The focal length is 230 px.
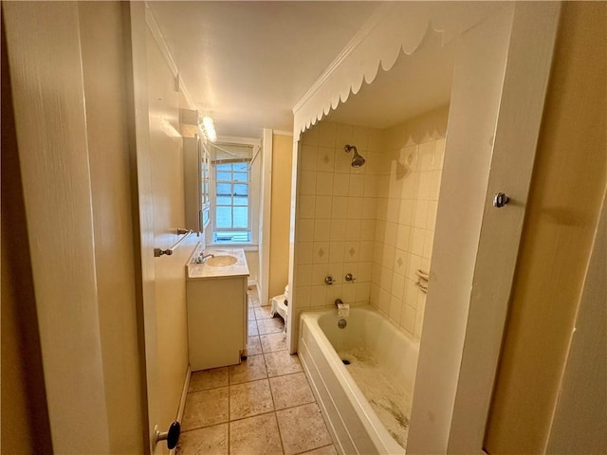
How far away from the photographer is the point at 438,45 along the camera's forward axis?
3.09 ft

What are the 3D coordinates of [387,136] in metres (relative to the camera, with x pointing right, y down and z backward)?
(0.76, -0.83, -2.09)

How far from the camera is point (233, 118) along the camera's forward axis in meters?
2.31

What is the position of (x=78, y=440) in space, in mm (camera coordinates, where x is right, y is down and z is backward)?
(-326, 308, -332)

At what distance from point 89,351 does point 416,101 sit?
1.87 metres

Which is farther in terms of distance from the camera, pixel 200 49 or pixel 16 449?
pixel 200 49

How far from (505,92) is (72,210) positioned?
80cm

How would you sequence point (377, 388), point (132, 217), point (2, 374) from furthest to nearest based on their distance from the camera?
point (377, 388)
point (132, 217)
point (2, 374)

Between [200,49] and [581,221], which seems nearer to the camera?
[581,221]

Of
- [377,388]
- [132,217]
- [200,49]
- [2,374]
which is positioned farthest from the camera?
[377,388]

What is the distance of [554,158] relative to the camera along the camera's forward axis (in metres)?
0.41

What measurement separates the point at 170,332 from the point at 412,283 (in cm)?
171

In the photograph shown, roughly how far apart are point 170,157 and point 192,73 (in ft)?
1.95

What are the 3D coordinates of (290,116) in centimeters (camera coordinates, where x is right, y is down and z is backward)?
(-12, -104, -215)

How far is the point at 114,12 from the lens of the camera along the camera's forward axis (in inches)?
19.5

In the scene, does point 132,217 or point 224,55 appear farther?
point 224,55

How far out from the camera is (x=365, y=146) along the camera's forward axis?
2.08 meters

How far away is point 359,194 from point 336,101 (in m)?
1.01

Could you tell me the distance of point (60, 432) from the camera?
12.2 inches

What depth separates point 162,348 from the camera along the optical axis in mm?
1141

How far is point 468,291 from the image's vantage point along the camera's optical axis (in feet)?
1.88

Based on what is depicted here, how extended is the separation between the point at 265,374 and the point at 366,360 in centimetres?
89

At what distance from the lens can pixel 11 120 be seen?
0.26 metres
